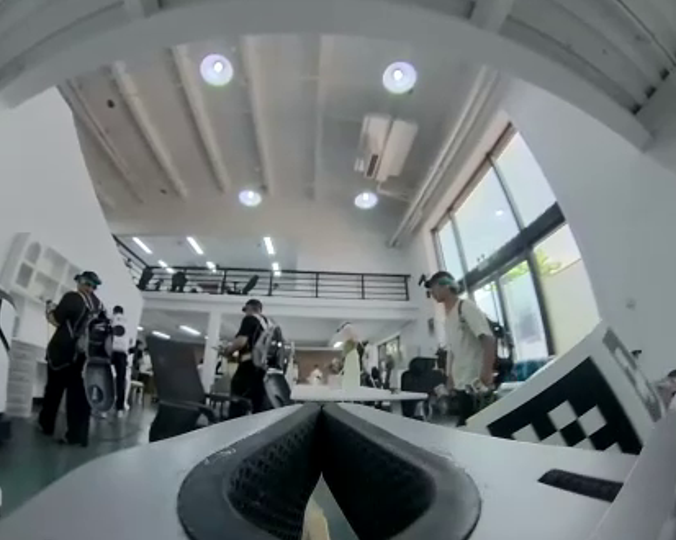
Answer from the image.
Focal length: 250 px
**Question:** What's the range from the camera to the surface at (x=277, y=272)?
**Answer:** Looks like 20.2 feet.

**Question:** How far off is the surface at (x=398, y=269) from the surface at (x=110, y=421)?
**Answer:** About 22.1 feet, straight-line.

**Question:** How far back from the lens is the surface at (x=403, y=243)?
**Answer:** 22.7 feet or so.

**Question:** Hey, which is nearer the camera, the surface at (x=316, y=131) or the surface at (x=375, y=298)?
**Answer:** Pretty sure it's the surface at (x=316, y=131).

**Question:** How much greater is the camera distance to the surface at (x=359, y=97) than to the surface at (x=110, y=421)?
**Answer:** Around 7.6 feet deeper.

**Question:** What's the distance between the surface at (x=316, y=131) and the surface at (x=359, y=97)?
**Answer:** Best guess: 3.8 feet.

